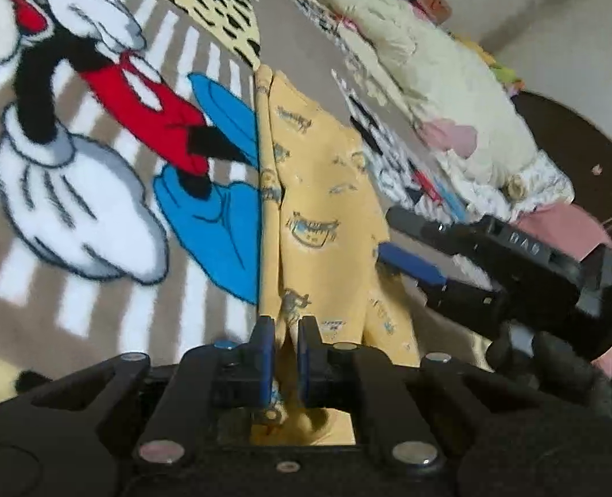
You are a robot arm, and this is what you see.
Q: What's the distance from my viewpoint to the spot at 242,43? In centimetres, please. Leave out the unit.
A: 39.6
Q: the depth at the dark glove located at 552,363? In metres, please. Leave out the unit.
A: 0.239
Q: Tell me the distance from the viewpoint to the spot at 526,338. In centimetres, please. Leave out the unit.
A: 26.0
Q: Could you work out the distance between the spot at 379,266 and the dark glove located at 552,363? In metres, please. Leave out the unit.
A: 0.149
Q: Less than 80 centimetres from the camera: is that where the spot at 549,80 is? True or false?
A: False.
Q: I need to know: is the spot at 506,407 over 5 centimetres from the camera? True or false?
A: True.
